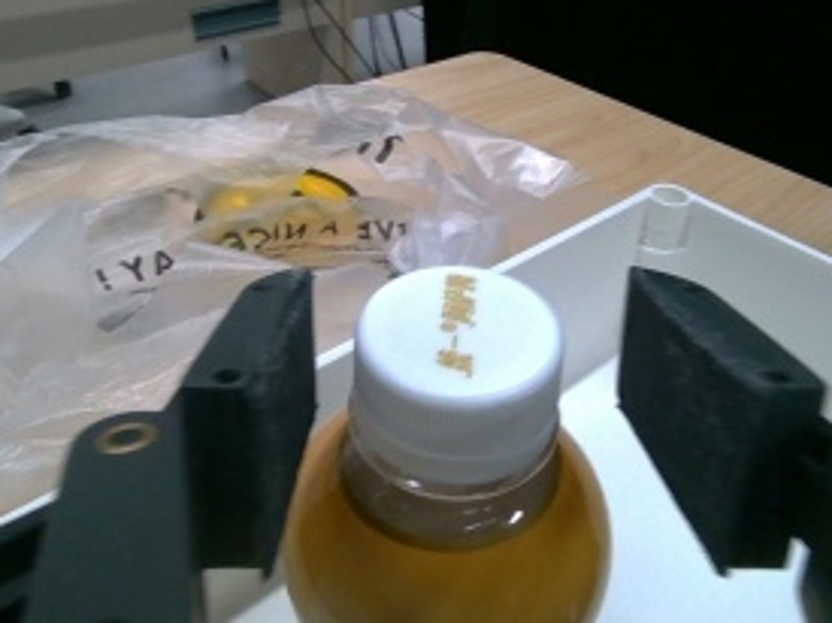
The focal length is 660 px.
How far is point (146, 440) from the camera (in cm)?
6.5
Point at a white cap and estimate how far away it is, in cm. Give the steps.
Position in the image: (458, 343)
Edges: (451, 483), (463, 268)
Size in the image = √((463 - 451)² + (483 - 268)²) = 215 px
True size ≈ 2.6 cm
Depth = focal length · true size / size in the image = 660 · 2.6 / 215 = 8.0 cm
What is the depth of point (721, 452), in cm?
7.5
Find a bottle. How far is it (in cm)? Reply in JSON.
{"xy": [446, 539], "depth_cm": 8.0}
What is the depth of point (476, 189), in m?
0.341
